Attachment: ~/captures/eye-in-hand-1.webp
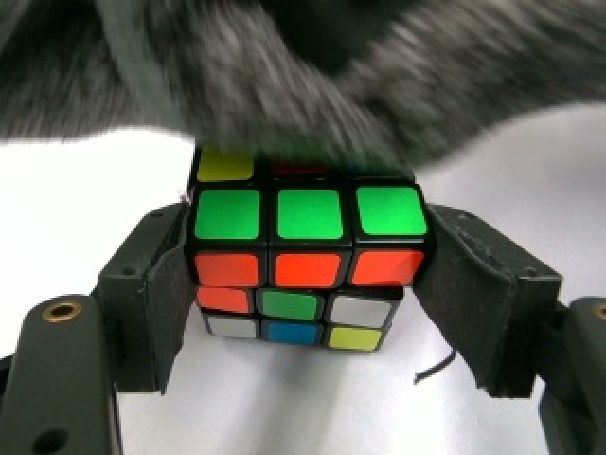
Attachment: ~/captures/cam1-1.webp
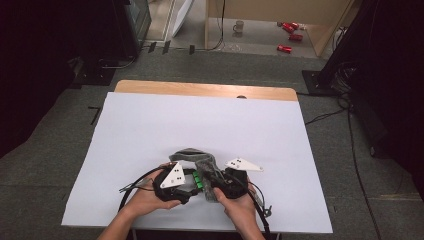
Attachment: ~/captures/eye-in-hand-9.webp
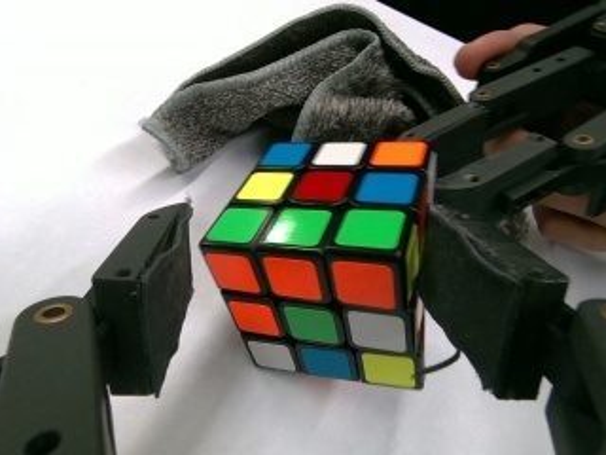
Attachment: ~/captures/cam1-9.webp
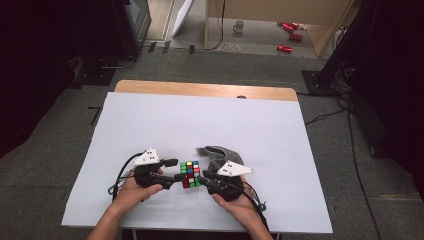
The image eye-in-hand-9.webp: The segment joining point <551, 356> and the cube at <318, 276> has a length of 4cm.
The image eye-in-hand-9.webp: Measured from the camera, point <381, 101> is 19cm away.
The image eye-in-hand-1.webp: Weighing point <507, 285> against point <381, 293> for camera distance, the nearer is point <507, 285>.
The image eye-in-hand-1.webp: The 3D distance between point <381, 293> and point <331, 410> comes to 5cm.
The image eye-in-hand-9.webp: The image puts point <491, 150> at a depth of 18cm.
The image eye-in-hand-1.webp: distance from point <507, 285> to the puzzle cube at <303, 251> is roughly 4cm
